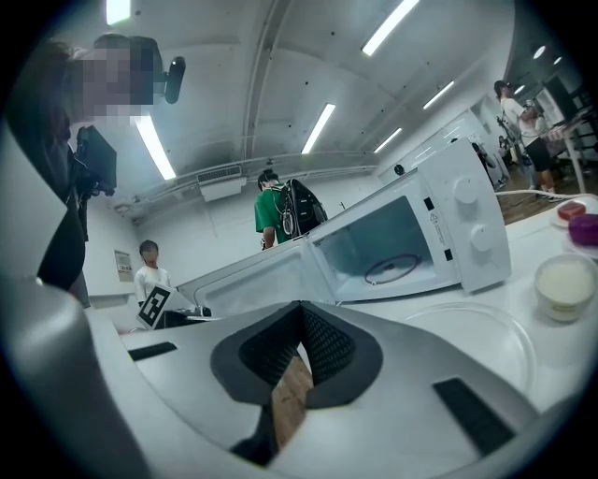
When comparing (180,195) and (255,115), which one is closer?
(255,115)

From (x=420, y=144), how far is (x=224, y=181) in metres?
6.17

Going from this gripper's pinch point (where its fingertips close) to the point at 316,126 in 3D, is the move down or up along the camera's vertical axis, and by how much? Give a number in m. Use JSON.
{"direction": "up", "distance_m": 2.059}

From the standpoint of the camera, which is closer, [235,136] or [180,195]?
[235,136]

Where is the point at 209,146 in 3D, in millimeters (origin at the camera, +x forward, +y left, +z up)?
(2123, 1749, 1673)

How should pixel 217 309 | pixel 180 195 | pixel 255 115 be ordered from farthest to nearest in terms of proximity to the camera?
pixel 180 195 → pixel 255 115 → pixel 217 309

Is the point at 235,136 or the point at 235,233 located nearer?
the point at 235,136

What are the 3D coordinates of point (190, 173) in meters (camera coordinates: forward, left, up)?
(2.122, 2.117, 1.159)

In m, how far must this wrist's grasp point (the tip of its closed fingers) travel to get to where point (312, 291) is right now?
0.30

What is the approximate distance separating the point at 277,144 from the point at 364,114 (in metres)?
2.69

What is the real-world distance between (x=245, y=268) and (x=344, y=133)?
4818 mm

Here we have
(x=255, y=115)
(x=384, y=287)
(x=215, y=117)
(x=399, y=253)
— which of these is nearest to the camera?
(x=384, y=287)

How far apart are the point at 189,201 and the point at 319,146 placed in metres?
3.83

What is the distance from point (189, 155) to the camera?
6.669 feet

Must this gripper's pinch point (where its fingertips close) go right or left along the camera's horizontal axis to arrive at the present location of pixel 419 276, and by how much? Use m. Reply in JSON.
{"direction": "right", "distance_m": 0.261}

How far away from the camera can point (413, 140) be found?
12.040 feet

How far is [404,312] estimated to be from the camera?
0.24 metres

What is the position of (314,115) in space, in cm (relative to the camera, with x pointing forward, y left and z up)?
(266.0, -27.9, 274.0)

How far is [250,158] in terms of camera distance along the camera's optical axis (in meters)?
2.87

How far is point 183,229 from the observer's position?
2.53 metres

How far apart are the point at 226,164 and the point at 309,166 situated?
227.0 cm

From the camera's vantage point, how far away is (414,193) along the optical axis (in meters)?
0.21

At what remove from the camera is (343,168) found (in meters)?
4.40

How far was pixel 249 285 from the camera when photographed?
302 mm

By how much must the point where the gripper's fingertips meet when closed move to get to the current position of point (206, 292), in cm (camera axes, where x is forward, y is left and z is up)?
(13.6, 18.6, -6.4)

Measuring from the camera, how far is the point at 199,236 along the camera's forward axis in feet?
8.65

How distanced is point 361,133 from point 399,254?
16.633 ft
